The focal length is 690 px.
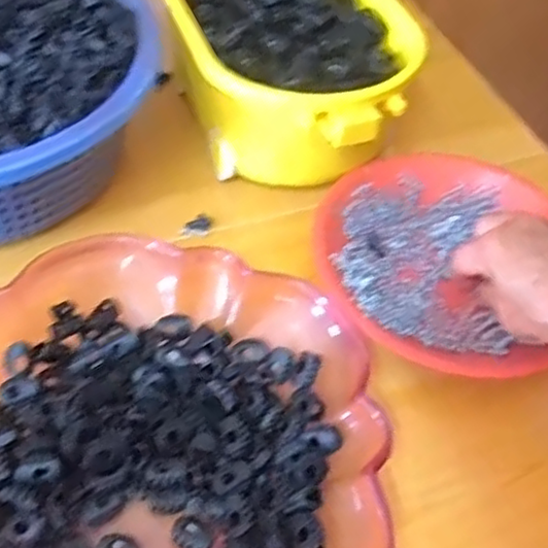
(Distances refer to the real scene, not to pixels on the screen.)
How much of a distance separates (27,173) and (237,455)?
0.685 feet

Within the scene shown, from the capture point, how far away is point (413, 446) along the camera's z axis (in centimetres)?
41.6

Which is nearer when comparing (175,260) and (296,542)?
(296,542)

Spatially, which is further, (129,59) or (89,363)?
(129,59)

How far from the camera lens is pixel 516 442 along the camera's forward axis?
41.7cm

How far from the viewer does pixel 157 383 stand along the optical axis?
1.297 ft

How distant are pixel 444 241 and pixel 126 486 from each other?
27.8cm

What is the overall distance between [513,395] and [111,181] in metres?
0.339

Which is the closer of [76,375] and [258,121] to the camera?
[76,375]

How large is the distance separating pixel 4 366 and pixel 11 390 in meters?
0.018

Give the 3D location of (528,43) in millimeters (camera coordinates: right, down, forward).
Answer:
(629, -568, 1709)

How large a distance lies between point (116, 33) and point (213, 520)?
318 mm

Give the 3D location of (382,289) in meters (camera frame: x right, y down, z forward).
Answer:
(0.073, 0.011, 0.468)

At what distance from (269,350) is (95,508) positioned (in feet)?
0.420

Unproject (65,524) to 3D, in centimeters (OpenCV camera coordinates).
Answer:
(-10.5, 12.7, 35.0)

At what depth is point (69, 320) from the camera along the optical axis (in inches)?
15.90

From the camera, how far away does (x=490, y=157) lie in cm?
62.0

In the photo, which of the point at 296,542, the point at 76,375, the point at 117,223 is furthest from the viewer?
the point at 117,223

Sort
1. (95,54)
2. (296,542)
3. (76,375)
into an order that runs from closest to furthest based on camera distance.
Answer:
(296,542) → (76,375) → (95,54)

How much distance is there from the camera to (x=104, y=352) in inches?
16.07

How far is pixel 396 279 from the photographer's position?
0.477 m

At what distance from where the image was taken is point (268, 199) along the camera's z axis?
0.517m

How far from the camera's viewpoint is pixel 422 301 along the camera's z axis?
1.529 ft
